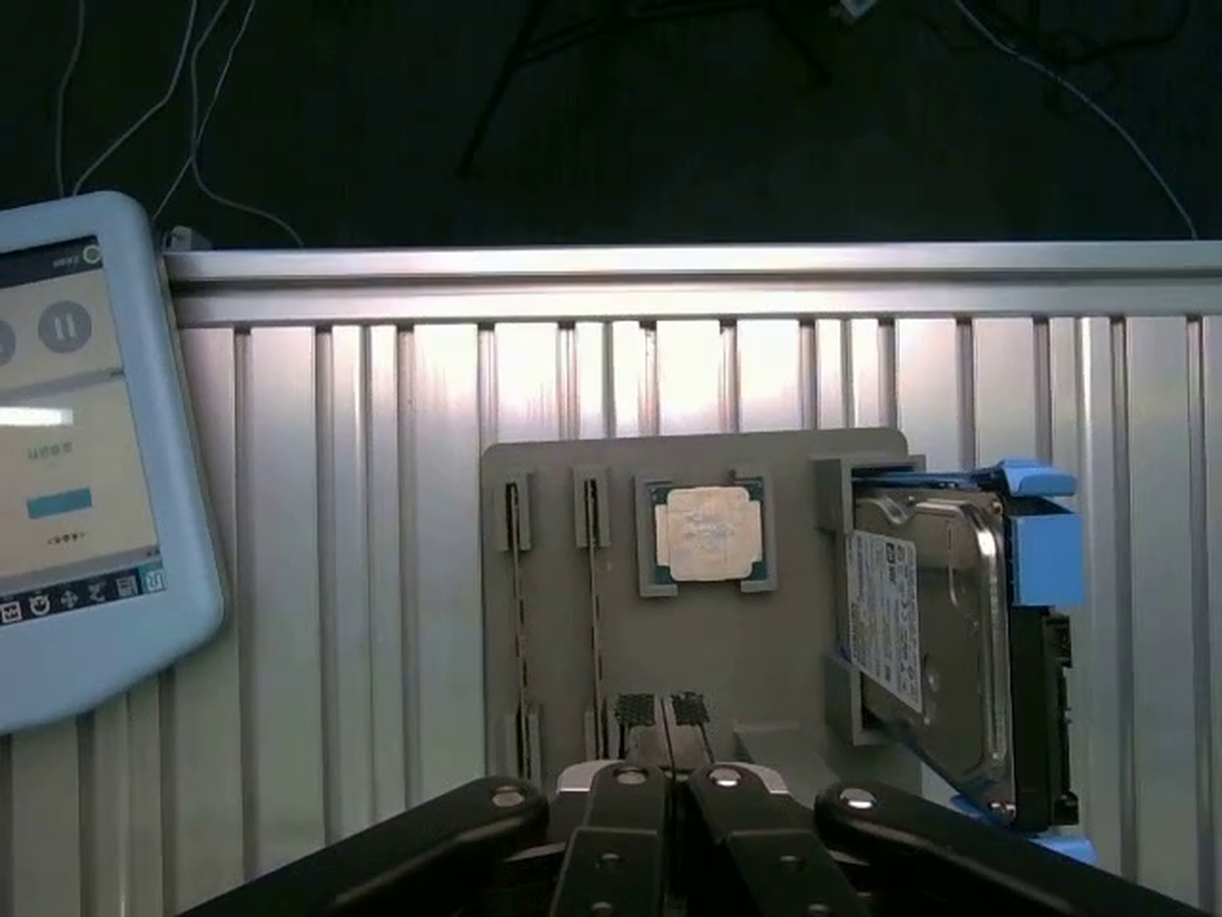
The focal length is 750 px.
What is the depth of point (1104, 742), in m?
0.376
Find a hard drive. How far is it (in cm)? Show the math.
Position in the image: (961, 667)
Endpoints: (951, 486), (964, 795)
Span in the image = √((964 − 951)² + (795 − 486)²) = 309 px
Real span ≈ 10.0 cm
Depth = focal length × real span ÷ span in the image = 750 × 10.0 ÷ 309 = 24.3 cm
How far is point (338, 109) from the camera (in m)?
1.181
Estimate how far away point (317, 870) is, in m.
0.081
